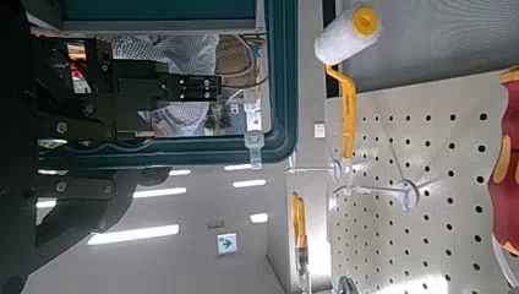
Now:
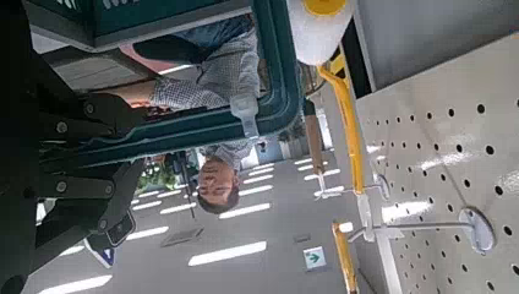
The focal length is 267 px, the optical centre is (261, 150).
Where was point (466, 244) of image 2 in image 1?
[397, 205]
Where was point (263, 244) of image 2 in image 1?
[175, 227]
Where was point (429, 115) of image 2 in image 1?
[390, 118]
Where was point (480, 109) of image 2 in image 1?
[427, 118]
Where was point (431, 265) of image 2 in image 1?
[364, 225]
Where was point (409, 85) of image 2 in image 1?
[380, 95]
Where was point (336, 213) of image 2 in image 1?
[252, 204]
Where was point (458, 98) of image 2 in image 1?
[414, 109]
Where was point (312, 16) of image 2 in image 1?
[355, 33]
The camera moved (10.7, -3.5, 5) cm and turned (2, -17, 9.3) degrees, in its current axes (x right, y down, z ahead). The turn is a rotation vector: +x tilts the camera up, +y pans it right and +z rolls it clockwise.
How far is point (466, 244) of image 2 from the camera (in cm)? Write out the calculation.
Match in image 1: (397, 205)
Lens distortion: small
Without the rotation = (397, 205) rotated by (-2, 17, -9.3) degrees = (531, 194)
Shift in x = 531 - 466 = 65 px
Pixels from centre = 531 - 261 = 270 px
Depth = (focal length * move right - pixels from centre * move ahead) / shift = (267 * 10.7 - 270 * 5) / 65 = (2856.9 - 1350) / 65 = 1506.9 / 65 = 23.2 cm
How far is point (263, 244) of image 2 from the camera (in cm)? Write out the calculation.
Match in image 1: (175, 227)
Lens distortion: small
Without the rotation = (175, 227) rotated by (-2, 17, -9.3) degrees = (270, 240)
Shift in x = 270 - 263 = 7 px, too small to triangulate
Depth ≈ 384.9 cm
